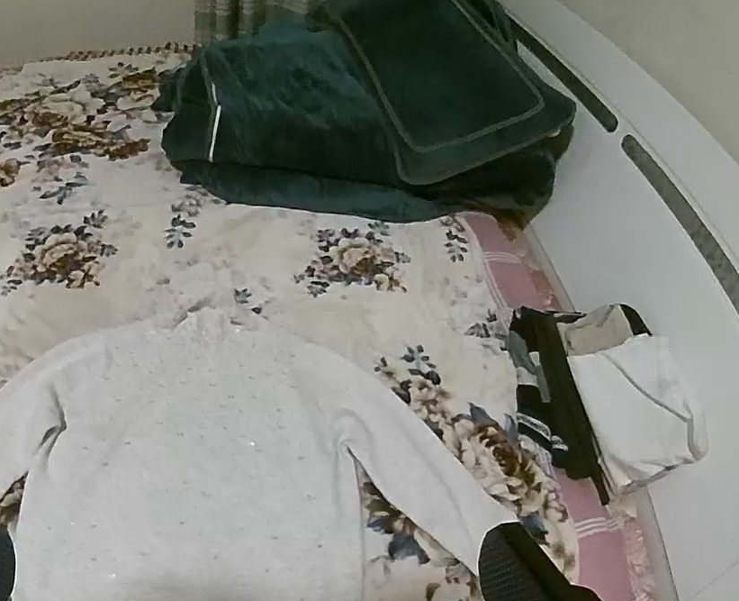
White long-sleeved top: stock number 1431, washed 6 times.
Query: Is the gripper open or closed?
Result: The gripper is open, with its two dark tips far apart.
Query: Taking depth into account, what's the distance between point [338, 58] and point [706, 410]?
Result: 40.1 in
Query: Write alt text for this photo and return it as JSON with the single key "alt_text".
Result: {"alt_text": "A white long-sleeved top laid out on a floral bed cover, with dark green bedding and a small pile of folded clothes nearby."}
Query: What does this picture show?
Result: It shows a white long-sleeved top spread on a bed with a floral cover, with dark green fabric at the back and some folded clothes beside a white board on the right.
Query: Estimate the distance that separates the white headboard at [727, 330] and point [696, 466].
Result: 8.9 in
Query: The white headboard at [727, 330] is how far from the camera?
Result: 30.7 in
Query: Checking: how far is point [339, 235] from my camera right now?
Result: 43.8 in
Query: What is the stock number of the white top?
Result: The white top's stock number is 1431.
